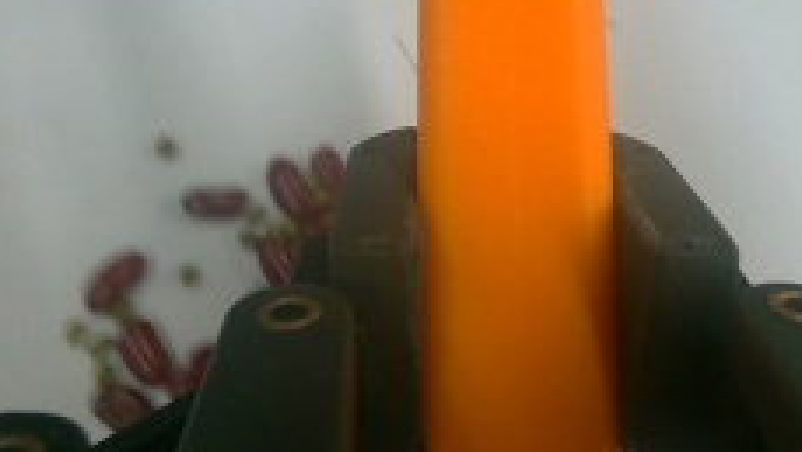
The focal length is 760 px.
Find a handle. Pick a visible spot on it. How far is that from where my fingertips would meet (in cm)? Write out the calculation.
Where the fingertips would meet: pixel (503, 247), depth ≈ 11.2 cm
Handle: pixel (516, 134), depth ≈ 7.1 cm
Forward = object depth - fingertip depth = 7.1 - 11.2 = -4.1 cm
Right of the fingertips ≈ -0.2 cm
Down from the fingertips ≈ -1.3 cm
Straight-line distance = sqrt(forward^2 + right^2 + down^2) = sqrt((-4.1)^2 + (-0.2)^2 + (-1.3)^2) = 4.3 cm
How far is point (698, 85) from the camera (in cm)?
24.4
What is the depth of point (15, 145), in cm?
17.7
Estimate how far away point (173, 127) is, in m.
0.19
